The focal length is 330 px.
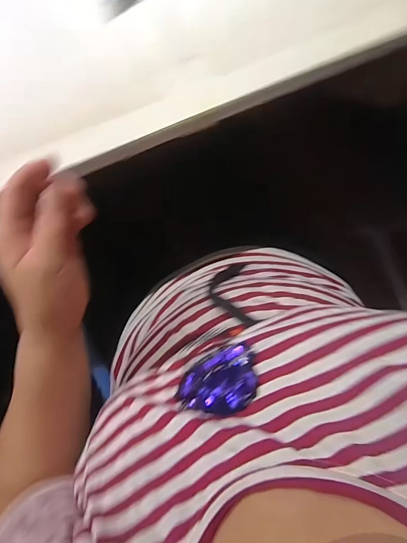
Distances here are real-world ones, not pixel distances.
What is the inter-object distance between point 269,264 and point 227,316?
12.5cm

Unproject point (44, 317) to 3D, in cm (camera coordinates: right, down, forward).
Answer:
(-12.1, 3.5, 25.1)

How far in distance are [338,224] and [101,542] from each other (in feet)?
2.27

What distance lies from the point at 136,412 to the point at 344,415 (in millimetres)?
157

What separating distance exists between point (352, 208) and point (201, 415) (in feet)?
1.98

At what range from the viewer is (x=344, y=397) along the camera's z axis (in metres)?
0.22

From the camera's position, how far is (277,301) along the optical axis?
339 mm

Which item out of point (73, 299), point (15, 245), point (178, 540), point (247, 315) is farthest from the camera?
point (247, 315)

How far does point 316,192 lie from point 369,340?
22.37 inches

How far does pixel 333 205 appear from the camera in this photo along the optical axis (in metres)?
0.72

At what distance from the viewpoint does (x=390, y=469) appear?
0.596ft

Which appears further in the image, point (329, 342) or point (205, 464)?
point (329, 342)

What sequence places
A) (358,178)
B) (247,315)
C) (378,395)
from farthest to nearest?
(358,178) → (247,315) → (378,395)

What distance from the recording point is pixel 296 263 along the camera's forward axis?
0.44 metres

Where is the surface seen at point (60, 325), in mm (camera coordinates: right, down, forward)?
(-115, 44, 264)

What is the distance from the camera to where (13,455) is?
11.99 inches

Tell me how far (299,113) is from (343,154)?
5.04 inches

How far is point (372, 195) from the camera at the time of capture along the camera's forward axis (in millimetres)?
664

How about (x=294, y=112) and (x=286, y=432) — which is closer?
(x=286, y=432)

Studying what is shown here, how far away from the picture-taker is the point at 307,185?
2.456 ft

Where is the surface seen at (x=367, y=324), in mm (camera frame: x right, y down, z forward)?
(122, 39, 246)

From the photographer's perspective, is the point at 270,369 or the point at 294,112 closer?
the point at 270,369

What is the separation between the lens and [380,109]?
608 mm
